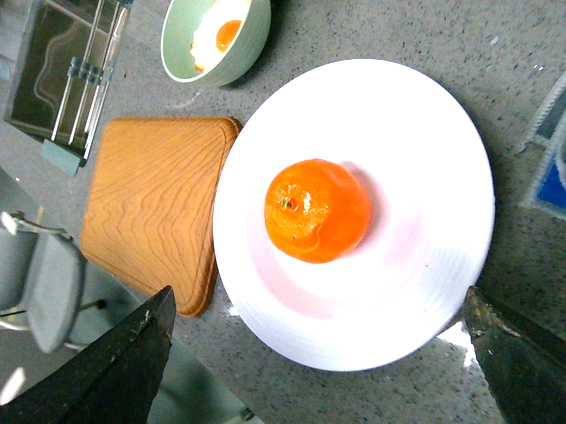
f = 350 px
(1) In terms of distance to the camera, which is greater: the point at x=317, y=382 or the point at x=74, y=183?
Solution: point at x=74, y=183
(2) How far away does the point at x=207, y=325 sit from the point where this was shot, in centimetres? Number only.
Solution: 35.4
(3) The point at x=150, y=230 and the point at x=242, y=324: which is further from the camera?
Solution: point at x=150, y=230
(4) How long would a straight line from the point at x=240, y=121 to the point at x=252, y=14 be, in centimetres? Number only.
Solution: 10.0
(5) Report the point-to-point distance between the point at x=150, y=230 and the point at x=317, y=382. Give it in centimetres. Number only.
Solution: 25.9
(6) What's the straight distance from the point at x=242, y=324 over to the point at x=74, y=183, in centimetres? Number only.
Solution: 45.8
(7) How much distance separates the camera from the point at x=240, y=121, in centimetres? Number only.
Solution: 36.7
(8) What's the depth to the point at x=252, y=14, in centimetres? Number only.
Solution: 31.4
